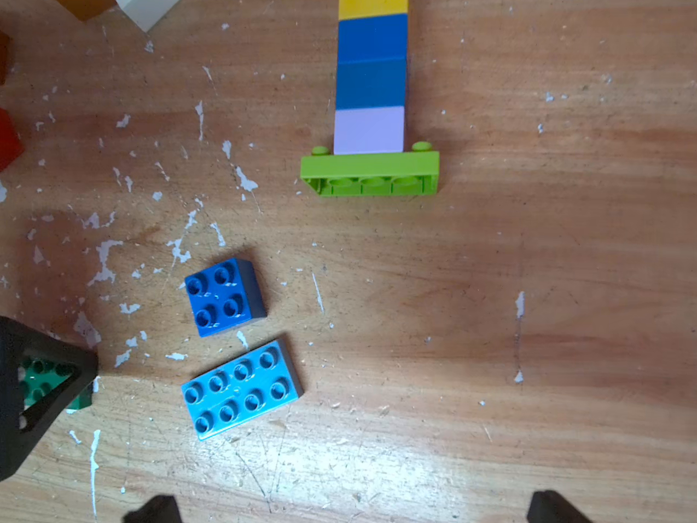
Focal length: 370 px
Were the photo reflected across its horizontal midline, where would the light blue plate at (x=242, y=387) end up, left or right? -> Left.
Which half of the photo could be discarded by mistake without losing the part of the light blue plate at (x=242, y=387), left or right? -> Right.
